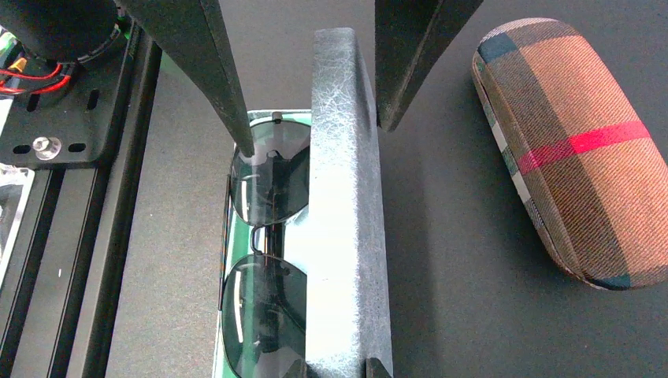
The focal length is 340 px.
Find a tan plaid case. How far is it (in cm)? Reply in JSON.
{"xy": [585, 163], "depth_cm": 16.4}
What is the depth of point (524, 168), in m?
0.179
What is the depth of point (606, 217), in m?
0.156
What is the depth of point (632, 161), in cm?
16.0
